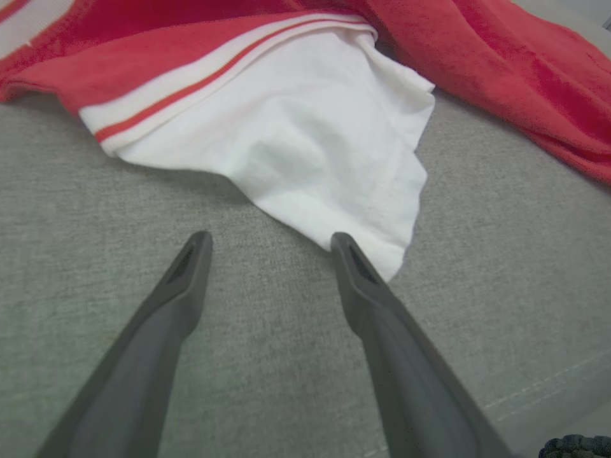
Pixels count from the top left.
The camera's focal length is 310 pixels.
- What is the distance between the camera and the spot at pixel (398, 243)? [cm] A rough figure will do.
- 12 centimeters.
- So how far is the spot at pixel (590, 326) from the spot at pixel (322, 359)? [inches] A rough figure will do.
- 5 inches.
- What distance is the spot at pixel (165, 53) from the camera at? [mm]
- 132 millimeters.
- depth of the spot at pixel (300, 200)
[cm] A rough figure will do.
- 12 centimeters.
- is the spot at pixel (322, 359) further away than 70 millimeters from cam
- Yep.
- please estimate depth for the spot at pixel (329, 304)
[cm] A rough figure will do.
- 11 centimeters.
